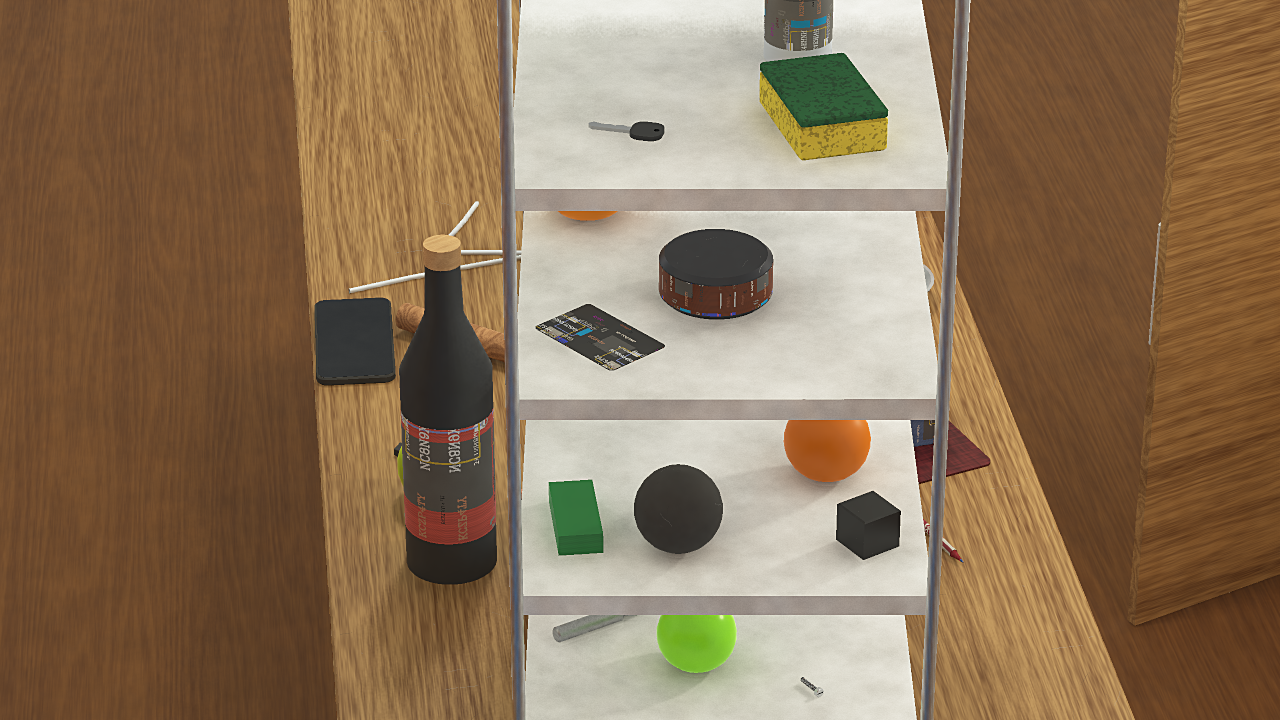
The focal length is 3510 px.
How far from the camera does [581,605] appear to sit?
257.6 cm

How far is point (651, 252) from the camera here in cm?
267.8

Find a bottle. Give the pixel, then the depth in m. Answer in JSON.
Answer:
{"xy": [447, 432], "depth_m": 2.842}

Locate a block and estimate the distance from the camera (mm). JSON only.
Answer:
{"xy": [575, 517], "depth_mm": 2632}

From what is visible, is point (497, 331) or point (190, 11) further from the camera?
point (190, 11)

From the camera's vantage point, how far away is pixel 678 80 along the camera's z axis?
8.375 feet

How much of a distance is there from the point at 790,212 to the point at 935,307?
24.23 inches

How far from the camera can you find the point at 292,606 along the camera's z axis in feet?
13.598

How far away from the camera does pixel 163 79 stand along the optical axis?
5.391 meters

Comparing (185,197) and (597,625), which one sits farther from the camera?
(185,197)

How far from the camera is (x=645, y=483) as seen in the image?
2.601 metres

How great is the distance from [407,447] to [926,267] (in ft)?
2.236

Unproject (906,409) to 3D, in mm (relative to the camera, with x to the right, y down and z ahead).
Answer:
(189, 35, 2492)

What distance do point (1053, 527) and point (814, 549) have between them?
428 millimetres

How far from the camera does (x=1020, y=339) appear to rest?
4695 millimetres

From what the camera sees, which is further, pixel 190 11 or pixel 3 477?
pixel 190 11

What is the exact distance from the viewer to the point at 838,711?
2.732m

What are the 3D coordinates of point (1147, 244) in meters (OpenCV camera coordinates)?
(0.712, -0.162, 4.928)

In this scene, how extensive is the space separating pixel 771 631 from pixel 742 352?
0.361m
